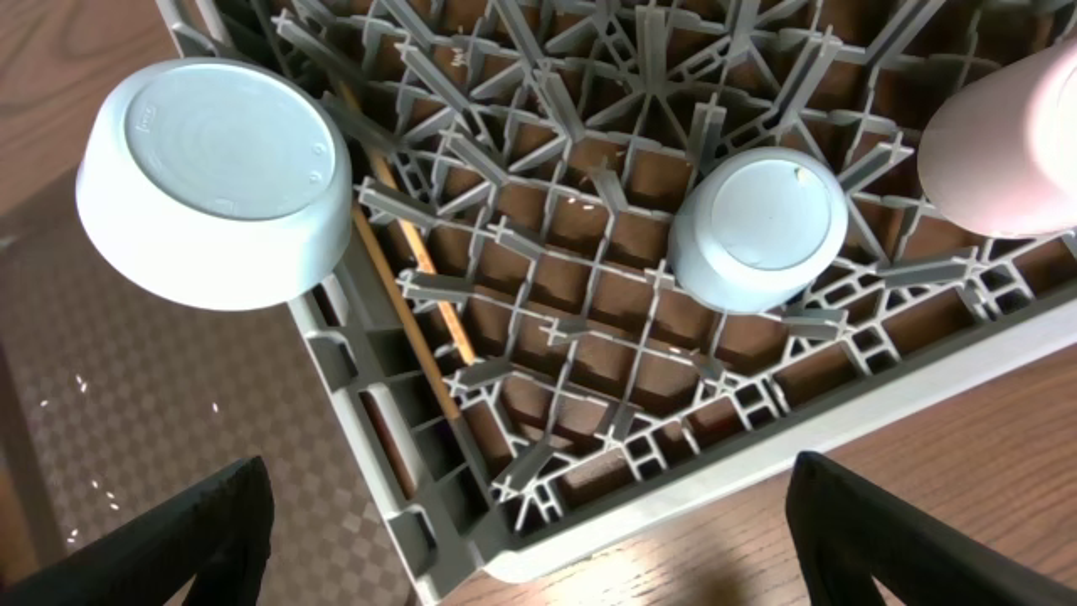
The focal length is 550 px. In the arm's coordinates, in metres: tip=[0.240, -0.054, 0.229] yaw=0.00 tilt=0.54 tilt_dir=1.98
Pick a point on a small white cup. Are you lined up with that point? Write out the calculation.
Small white cup: at (761, 221)
Going straight down, the gripper lands at: (626, 384)
Offset right in the picture ≈ 0.060 m
Offset up in the picture ≈ 0.072 m
Picture right, in the arm's axes = (cos(yaw), sin(yaw)) = (cos(0.00), sin(0.00)) = (1.000, 0.000)
Picture up, in the arm's axes = (-sin(yaw), cos(yaw)) = (0.000, 1.000)
Move = offset right × picture right + offset up × picture up = 0.060 × (1.000, 0.000) + 0.072 × (0.000, 1.000) = (0.060, 0.072) m
Goal = tip + move = (0.240, -0.054) + (0.060, 0.072) = (0.300, 0.018) m
Distance to move = √(0.060² + 0.072²) = 0.094 m
Lined up (within 0.02 m)? 0.094 ≥ 0.02, so no
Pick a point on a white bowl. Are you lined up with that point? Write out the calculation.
White bowl: at (214, 182)
Going straight down, the gripper lands at: (626, 384)
Offset right in the picture ≈ -0.156 m
Offset up in the picture ≈ 0.090 m
Picture right, in the arm's axes = (cos(yaw), sin(yaw)) = (cos(0.00), sin(0.00)) = (1.000, 0.000)
Picture up, in the arm's axes = (-sin(yaw), cos(yaw)) = (0.000, 1.000)
Move = offset right × picture right + offset up × picture up = -0.156 × (1.000, 0.000) + 0.090 × (0.000, 1.000) = (-0.156, 0.090) m
Goal = tip + move = (0.240, -0.054) + (-0.156, 0.090) = (0.084, 0.036) m
Distance to move = √((-0.156)² + 0.090²) = 0.180 m
Lined up (within 0.02 m)? 0.180 ≥ 0.02, so no
